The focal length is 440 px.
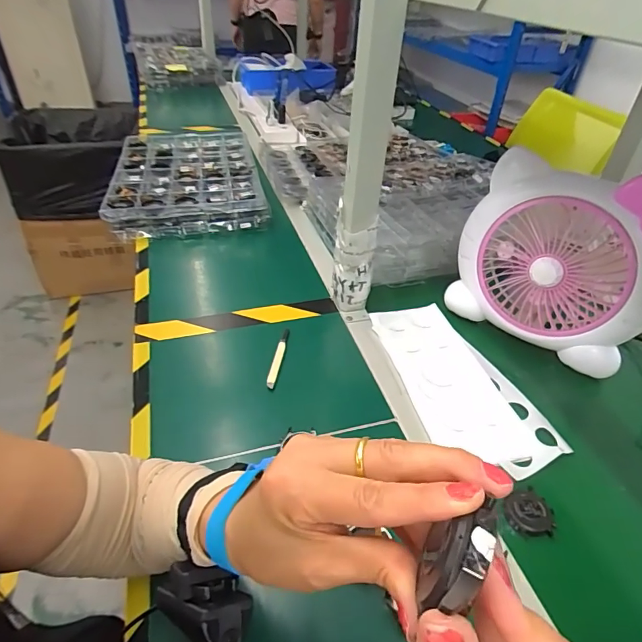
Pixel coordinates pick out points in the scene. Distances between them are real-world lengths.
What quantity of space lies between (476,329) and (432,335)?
0.297 feet

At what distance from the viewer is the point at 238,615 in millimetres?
251

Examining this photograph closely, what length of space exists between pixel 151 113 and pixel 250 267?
1247 millimetres

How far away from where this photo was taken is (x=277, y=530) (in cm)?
18.4

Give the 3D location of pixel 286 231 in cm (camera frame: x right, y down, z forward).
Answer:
(-7.1, -18.4, 91.1)

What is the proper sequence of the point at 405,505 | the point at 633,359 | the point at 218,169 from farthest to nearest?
the point at 218,169
the point at 633,359
the point at 405,505

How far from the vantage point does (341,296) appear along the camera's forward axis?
66.9cm

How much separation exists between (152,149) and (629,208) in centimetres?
98.2

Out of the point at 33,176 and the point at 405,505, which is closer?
the point at 405,505

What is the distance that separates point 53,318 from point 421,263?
155.7 centimetres

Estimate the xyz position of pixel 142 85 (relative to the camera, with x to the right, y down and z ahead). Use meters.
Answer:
(-0.674, -0.887, 1.661)

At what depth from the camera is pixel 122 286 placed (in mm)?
1875

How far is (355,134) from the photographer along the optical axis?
21.24 inches

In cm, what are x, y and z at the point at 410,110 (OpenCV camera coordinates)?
(32.7, -77.1, 161.4)

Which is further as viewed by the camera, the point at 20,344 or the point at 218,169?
the point at 20,344

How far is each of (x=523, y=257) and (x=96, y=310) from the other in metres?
1.68

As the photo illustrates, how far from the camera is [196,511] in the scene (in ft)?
0.87

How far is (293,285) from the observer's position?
858 millimetres

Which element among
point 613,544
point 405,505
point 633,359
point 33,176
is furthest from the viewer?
point 33,176

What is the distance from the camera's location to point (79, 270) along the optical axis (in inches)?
69.68

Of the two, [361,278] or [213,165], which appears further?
[213,165]

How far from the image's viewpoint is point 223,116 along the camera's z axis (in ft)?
5.64

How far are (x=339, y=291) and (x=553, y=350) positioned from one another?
12.65 inches
